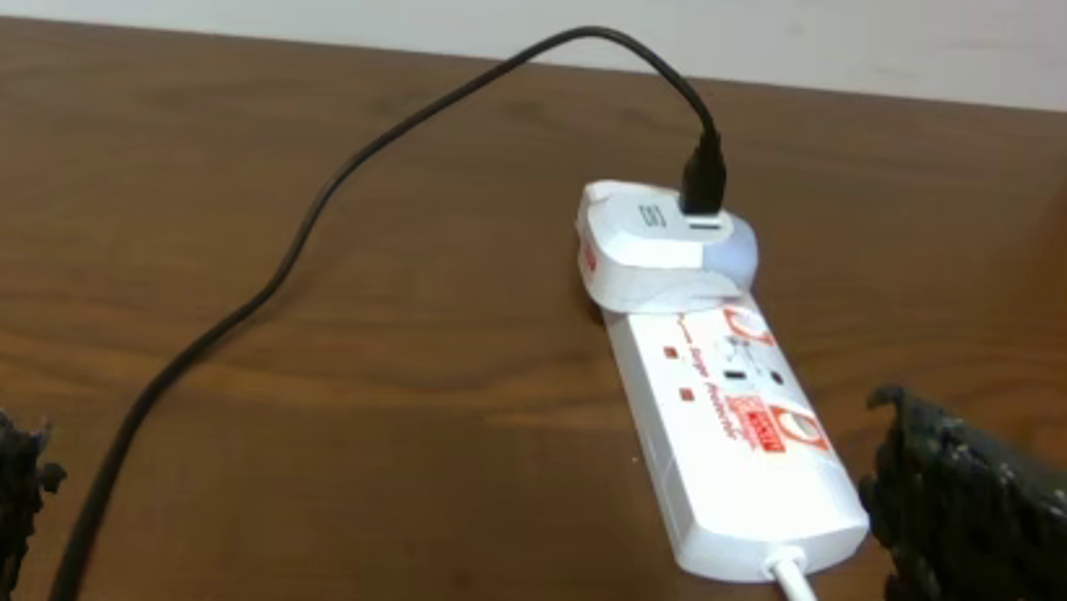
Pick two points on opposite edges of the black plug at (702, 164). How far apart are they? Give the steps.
Real size: about 3.5 cm
Edge pixels: (702, 133), (702, 214)
Size in the image = 214 - 133 = 81 px
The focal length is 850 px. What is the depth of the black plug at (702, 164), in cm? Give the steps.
Depth = focal length * real size / size in the image = 850 * 3.5 / 81 = 36.7 cm
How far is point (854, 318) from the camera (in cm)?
40.3
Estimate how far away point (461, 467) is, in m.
0.300
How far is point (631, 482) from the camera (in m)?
0.301
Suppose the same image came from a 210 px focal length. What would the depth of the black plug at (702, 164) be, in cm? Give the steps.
Depth = focal length * real size / size in the image = 210 * 3.5 / 81 = 9.1 cm
